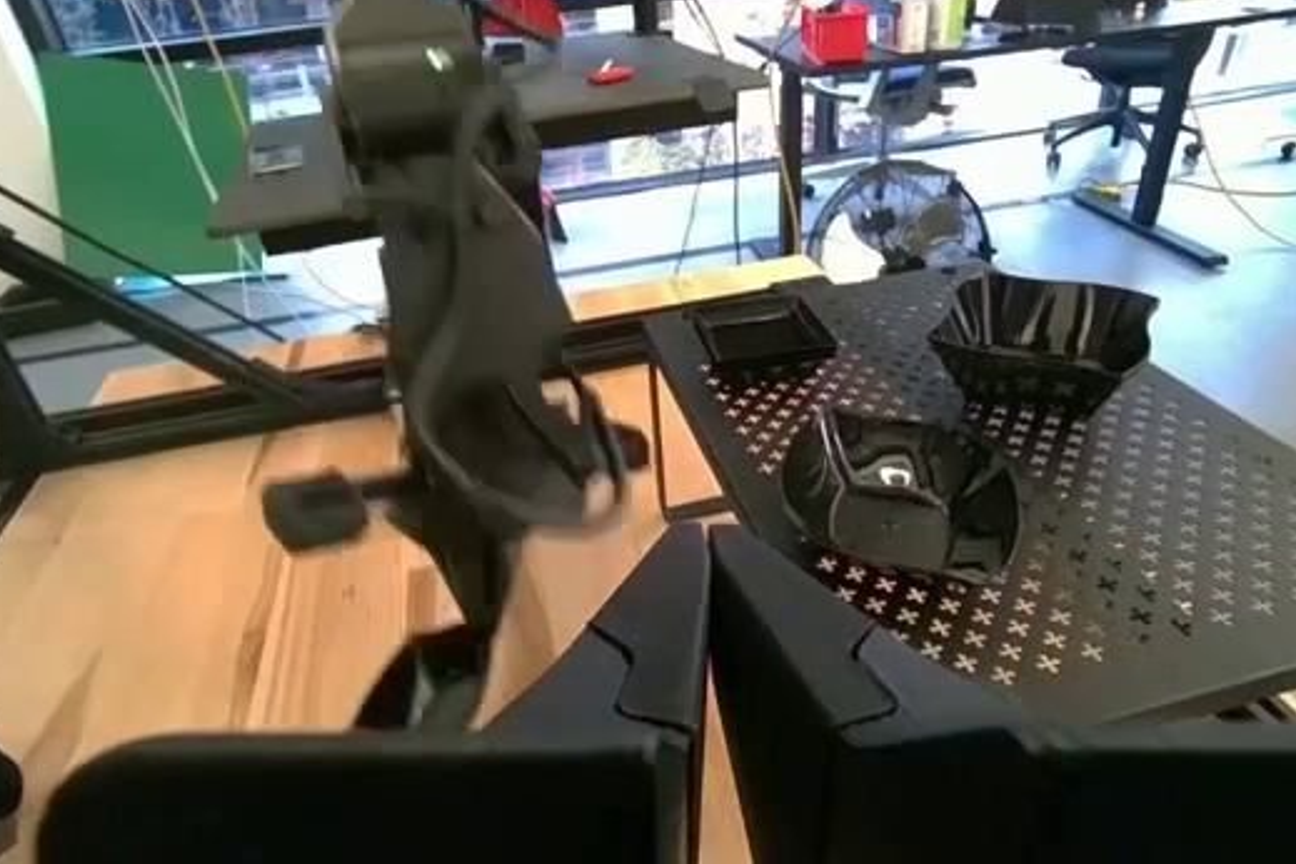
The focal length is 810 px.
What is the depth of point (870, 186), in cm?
236.0
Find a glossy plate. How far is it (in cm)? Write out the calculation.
Location: (902, 500)
Endpoints: (783, 477), (1020, 514)
Size in the image = √((1020 - 783)² + (514 - 477)²) = 240 px
Physical size ≈ 8.7 cm
Distance from the camera = focal length × physical size / size in the image = 810 × 8.7 / 240 = 29.4 cm
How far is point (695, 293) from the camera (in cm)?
86.0
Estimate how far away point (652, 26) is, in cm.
144.7
